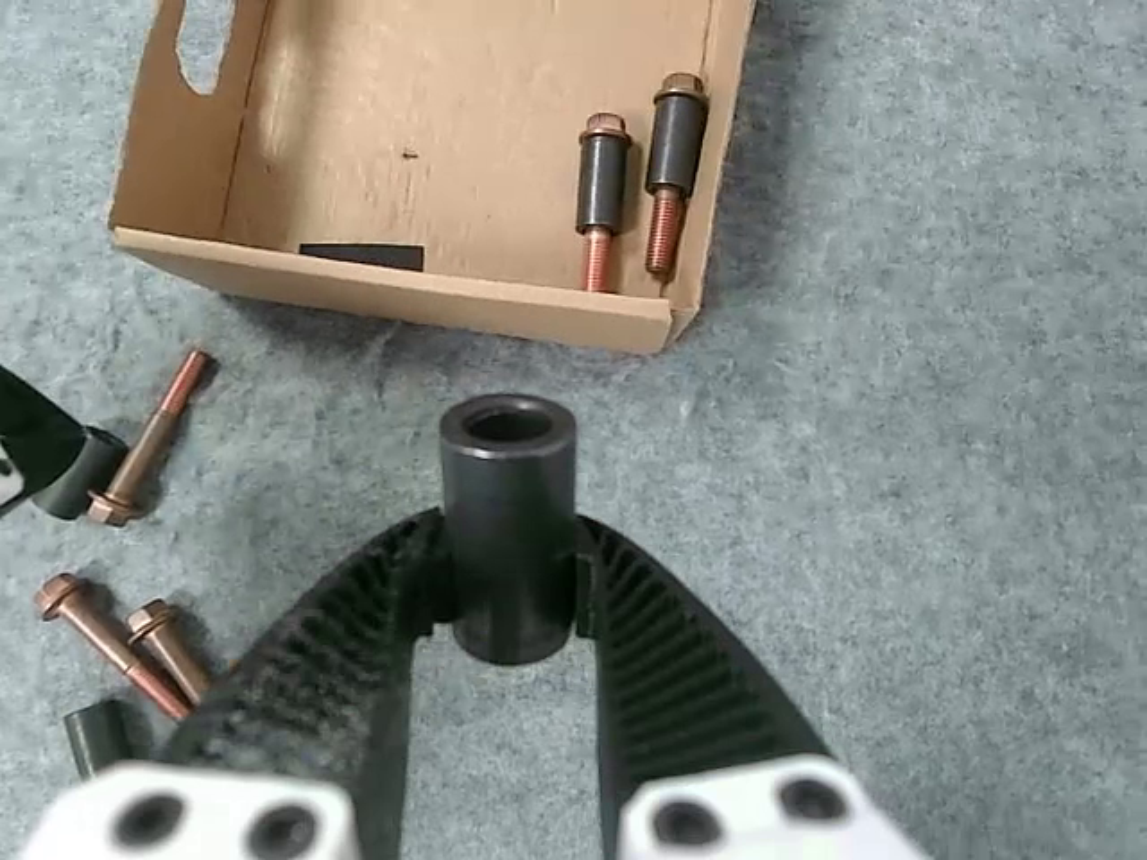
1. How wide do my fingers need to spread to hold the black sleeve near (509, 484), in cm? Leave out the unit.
2.0
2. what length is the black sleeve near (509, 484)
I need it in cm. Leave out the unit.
4.5
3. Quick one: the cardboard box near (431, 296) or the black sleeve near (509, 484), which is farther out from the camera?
cardboard box
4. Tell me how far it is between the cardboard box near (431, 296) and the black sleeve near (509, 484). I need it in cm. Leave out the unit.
15.9
